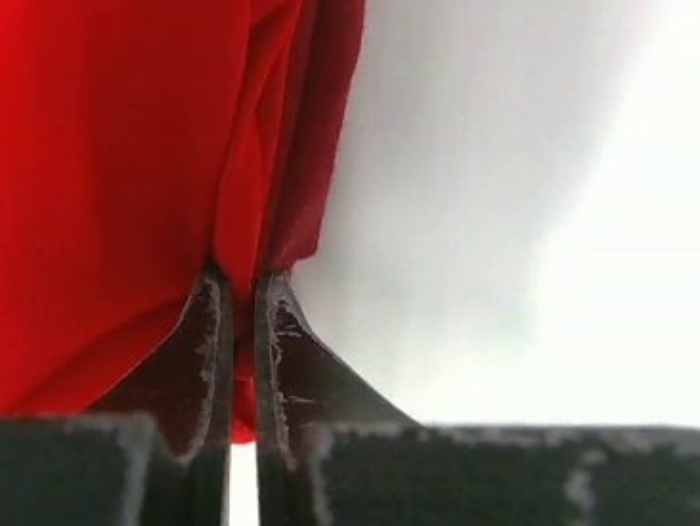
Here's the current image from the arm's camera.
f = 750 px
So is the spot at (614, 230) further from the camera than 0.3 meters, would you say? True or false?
False.
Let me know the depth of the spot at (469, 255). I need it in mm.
Around 148 millimeters.
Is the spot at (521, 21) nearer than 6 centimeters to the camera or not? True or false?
False.
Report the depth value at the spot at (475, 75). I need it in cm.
Around 13.6 centimeters.
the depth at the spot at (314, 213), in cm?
Around 14.7 centimeters.
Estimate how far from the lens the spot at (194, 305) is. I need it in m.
Around 0.121 meters.
